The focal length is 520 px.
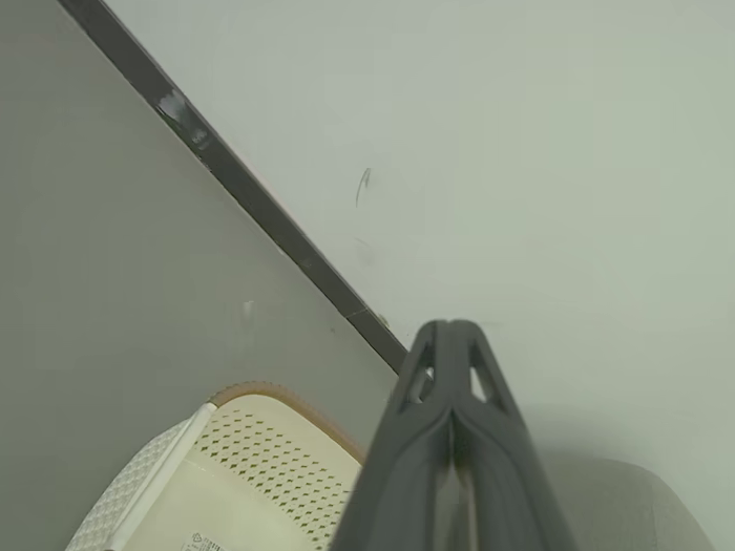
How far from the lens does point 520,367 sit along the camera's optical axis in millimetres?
727

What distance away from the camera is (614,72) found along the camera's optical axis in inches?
18.27

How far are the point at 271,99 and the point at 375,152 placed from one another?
131 millimetres

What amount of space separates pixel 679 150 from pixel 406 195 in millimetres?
310

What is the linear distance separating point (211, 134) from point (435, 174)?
273mm

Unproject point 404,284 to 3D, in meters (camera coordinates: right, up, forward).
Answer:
(0.053, -0.013, 0.716)

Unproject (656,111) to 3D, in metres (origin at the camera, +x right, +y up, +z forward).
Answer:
(0.286, 0.164, 0.467)

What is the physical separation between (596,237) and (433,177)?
20.7 centimetres

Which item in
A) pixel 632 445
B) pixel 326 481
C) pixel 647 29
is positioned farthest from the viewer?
pixel 632 445

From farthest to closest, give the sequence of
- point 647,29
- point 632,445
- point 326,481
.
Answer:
point 632,445, point 326,481, point 647,29

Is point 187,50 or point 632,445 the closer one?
point 187,50

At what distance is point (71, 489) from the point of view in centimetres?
40.4

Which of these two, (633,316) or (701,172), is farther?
(633,316)

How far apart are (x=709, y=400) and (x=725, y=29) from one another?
480mm

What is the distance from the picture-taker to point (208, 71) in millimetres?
611

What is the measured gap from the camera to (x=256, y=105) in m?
0.619

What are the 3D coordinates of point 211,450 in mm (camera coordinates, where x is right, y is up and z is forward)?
(-146, -167, 524)

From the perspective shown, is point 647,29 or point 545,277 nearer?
point 647,29

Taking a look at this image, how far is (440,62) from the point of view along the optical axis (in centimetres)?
52.0

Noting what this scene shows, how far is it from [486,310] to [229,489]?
36.9 centimetres

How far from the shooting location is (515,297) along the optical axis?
66.8cm

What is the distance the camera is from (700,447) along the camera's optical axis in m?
0.678

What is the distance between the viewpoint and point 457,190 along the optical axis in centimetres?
60.3
